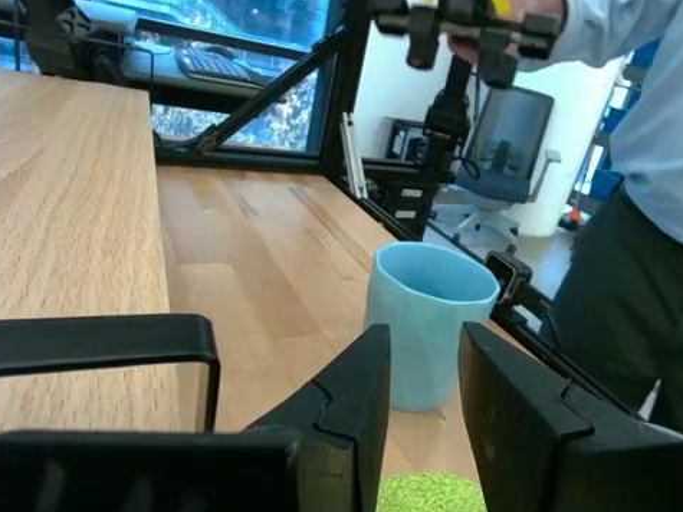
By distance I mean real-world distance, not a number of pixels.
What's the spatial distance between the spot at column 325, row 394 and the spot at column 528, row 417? About 1.2 inches.
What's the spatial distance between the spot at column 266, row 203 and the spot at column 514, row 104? About 102.4 inches.
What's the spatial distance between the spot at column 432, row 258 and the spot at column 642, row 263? About 10.0 inches.
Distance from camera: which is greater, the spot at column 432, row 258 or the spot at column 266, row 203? The spot at column 266, row 203.
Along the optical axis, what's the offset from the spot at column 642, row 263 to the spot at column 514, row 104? About 92.5 inches.
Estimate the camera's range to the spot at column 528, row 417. About 2.5 inches.
